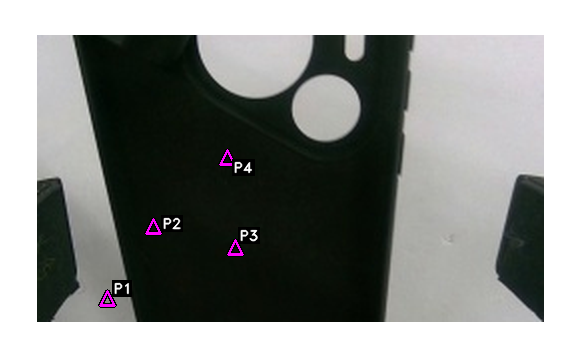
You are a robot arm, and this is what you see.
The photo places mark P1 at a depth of 213mm.
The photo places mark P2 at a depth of 119mm.
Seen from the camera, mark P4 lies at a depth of 113mm.
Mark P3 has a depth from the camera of 121mm.
